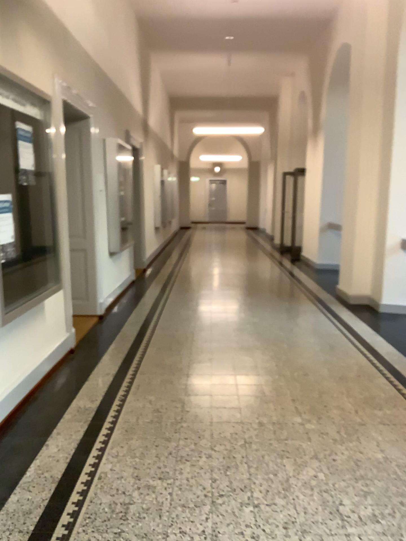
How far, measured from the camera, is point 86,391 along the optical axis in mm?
3428

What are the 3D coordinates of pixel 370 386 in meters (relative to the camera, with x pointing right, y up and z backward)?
(1.30, -0.92, -3.57)

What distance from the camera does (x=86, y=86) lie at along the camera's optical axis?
15.9 ft

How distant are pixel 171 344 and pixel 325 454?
217 cm

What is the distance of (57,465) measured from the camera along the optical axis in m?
2.51

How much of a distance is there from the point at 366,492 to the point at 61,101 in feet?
12.8

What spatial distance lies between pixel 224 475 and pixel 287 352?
6.57 feet

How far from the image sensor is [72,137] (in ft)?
15.9

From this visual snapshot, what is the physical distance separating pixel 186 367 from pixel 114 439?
1.24 m

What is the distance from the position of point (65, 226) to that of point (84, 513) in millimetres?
2416

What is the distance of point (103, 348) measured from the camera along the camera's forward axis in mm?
4375

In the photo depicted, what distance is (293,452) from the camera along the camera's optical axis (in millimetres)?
2648

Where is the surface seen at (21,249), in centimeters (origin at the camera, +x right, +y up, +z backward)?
(-124, 13, -310)

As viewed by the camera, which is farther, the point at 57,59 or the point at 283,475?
the point at 57,59

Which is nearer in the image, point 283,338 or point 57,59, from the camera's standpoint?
point 57,59

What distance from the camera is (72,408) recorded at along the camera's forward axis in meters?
3.16

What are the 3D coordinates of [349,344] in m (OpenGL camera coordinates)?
(1.44, -0.75, -4.54)

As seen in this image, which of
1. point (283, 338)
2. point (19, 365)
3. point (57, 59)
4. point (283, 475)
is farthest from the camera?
point (283, 338)

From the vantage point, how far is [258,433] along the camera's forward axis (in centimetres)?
286

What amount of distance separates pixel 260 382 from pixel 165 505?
1571 mm

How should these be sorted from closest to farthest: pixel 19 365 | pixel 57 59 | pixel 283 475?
pixel 283 475 → pixel 19 365 → pixel 57 59

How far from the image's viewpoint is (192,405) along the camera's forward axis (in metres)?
3.22
